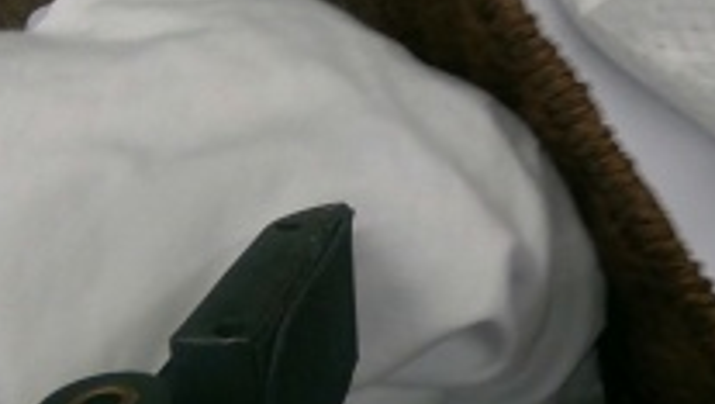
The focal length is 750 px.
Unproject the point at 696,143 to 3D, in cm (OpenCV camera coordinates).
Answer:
(11.3, -2.0, 23.8)

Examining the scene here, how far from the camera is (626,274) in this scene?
170 mm

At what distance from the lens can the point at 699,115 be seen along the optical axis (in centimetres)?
23.4

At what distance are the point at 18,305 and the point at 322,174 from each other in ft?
0.177

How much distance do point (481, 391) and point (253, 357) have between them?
11.2cm

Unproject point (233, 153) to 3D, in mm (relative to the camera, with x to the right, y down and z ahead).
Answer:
(-22, -9, 143)

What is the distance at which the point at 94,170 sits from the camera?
5.51 inches

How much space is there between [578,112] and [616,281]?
1.74 inches

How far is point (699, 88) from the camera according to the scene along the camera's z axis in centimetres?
23.4

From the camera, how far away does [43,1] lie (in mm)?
290

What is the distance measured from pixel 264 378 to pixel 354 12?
0.719ft

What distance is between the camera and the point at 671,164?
237mm

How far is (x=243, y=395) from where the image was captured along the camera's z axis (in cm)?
6.7

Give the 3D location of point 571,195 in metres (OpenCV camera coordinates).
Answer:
(0.052, -0.002, 0.177)

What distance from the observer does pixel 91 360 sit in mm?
130

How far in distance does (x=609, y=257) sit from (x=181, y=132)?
3.97 inches

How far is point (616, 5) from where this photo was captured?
0.253m

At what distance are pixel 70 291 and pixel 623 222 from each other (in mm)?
110
